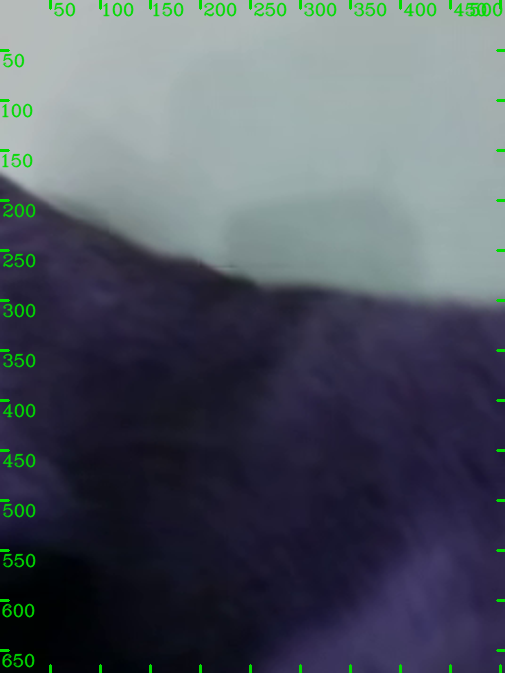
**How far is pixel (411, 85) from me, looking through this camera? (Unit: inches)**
5.1 inches

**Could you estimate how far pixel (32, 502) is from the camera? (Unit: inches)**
5.3 inches

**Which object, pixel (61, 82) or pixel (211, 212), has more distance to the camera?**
pixel (61, 82)

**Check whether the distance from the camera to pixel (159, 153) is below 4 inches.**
no

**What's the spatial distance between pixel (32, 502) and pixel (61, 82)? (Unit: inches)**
2.6 inches

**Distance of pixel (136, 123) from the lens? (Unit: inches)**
6.2 inches

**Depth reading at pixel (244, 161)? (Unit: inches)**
5.7 inches

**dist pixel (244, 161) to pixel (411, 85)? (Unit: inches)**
1.0 inches

